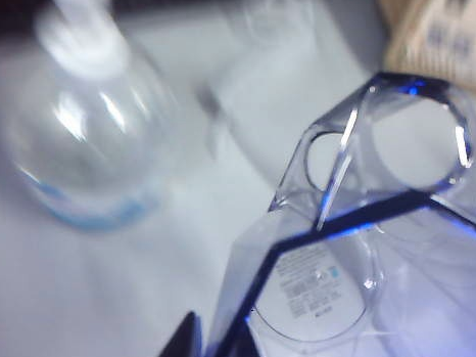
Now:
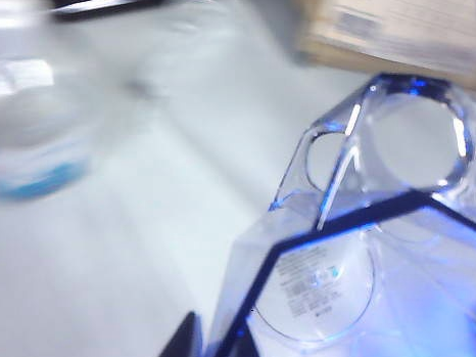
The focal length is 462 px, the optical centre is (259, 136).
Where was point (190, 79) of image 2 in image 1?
[266, 95]
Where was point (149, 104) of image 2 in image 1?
[224, 124]
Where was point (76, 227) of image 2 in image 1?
[144, 261]
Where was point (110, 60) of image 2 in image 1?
[183, 70]
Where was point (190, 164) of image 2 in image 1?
[263, 194]
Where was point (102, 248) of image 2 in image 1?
[171, 286]
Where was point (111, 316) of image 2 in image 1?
out of view
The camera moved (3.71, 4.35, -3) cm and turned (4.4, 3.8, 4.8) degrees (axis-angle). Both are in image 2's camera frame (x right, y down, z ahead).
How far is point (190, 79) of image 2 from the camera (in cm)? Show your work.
Match in image 1: (266, 95)
Lens distortion: small
Corrected for the turn = (266, 95) rotated by (-4.4, -3.8, -4.8) degrees = (233, 131)
Shift in y = 131 - 79 = 52 px
Pixels from centre = 131 - 136 = -5 px
Depth = (focal length × move down - pixels from centre × move ahead) / shift = (462 × 4.35 - (-5) × (-3)) / 52 = (2009.7 - 15) / 52 = 1994.7 / 52 = 38.4 cm
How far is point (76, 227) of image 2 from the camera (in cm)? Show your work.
Match in image 1: (144, 261)
Lens distortion: small
Corrected for the turn = (144, 261) rotated by (-4.4, -3.8, -4.8) degrees = (120, 314)
Shift in y = 314 - 227 = 87 px
Pixels from centre = 314 - 136 = 178 px
Depth = (focal length × move down - pixels from centre × move ahead) / shift = (462 × 4.35 - 178 × (-3)) / 87 = (2009.7 - (-534)) / 87 = 2543.7 / 87 = 29.2 cm
